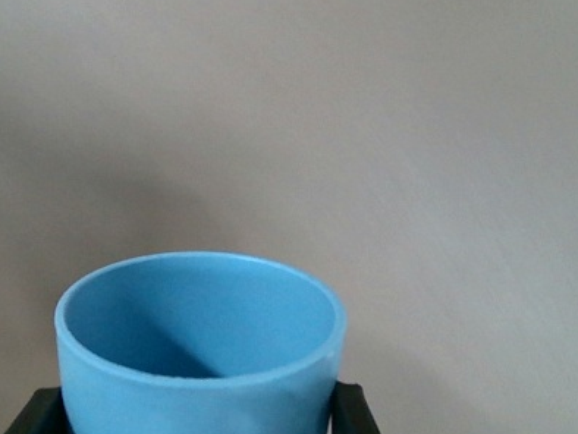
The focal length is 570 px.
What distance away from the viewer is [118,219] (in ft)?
0.99

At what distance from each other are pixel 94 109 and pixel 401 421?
0.766 ft

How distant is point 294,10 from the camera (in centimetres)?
29.5

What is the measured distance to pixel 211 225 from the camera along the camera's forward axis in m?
0.30

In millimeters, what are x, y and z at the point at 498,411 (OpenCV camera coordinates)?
(107, 100, 305)

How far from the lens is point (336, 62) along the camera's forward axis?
0.971ft

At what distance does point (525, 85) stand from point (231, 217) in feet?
0.54

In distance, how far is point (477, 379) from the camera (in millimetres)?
304

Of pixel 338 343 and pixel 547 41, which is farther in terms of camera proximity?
pixel 547 41

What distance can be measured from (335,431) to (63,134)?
0.750ft

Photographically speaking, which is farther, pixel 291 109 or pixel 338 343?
pixel 291 109

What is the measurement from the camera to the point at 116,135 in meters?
0.30

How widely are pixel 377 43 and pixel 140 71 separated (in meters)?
0.13

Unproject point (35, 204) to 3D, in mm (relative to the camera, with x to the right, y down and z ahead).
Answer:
(-140, -7, 303)

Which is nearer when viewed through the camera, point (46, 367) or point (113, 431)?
point (113, 431)

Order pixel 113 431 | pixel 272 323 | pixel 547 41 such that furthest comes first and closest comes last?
pixel 547 41 → pixel 272 323 → pixel 113 431

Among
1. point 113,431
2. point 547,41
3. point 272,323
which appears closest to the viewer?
point 113,431

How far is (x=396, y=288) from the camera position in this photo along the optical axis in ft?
0.99

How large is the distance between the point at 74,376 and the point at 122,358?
2.08 inches

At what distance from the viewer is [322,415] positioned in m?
0.15

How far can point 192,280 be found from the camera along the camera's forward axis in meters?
0.19

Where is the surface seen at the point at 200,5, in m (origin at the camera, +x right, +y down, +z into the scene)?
(-0.047, -0.113, 0.295)

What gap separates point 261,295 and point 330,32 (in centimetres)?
16.2
